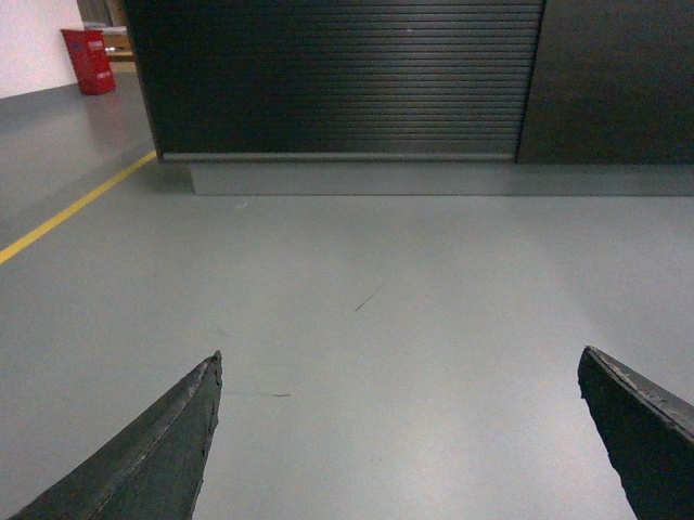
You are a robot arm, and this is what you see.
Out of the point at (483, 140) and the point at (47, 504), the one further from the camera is the point at (483, 140).
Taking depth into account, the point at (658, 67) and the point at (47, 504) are 186 cm apart.
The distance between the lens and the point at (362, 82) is 150 cm.
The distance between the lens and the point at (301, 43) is 145 cm.
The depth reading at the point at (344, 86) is 151 cm.
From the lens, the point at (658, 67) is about 143 cm away.
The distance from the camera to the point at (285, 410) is 83 cm.
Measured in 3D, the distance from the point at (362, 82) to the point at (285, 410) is 114 cm.
